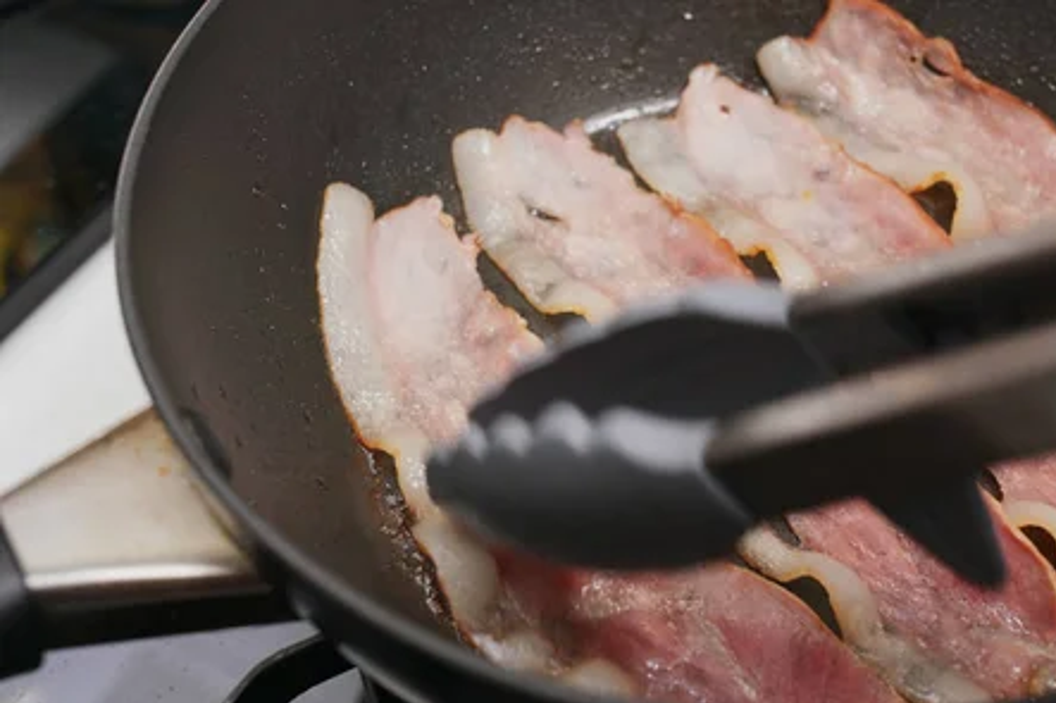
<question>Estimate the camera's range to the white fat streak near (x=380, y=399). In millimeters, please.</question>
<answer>452 mm.</answer>
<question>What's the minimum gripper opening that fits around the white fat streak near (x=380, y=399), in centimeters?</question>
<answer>1.0 cm.</answer>
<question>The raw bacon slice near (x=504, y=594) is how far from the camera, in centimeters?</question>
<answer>42.3 cm.</answer>
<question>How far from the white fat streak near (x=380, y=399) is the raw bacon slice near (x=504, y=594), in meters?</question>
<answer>0.059 m.</answer>
